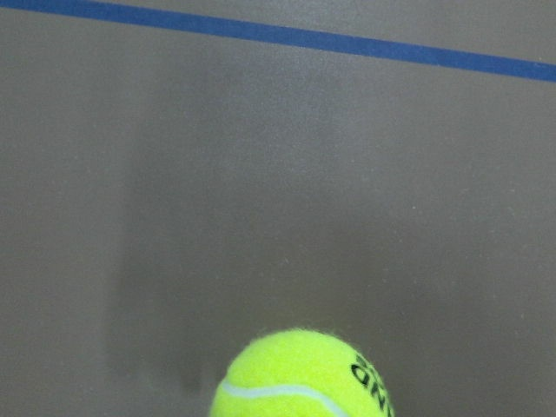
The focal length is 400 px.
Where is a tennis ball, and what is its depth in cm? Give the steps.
Pixel: (296, 373)
Edges: (227, 373), (377, 373)
Apparent size = 377 - 227 = 150 px
Actual size ~ 5.6 cm
Depth = focal length * actual size / apparent size = 400 * 5.6 / 150 = 14.9 cm
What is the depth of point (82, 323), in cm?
18.8
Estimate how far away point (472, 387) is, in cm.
19.2
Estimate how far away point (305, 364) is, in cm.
13.8
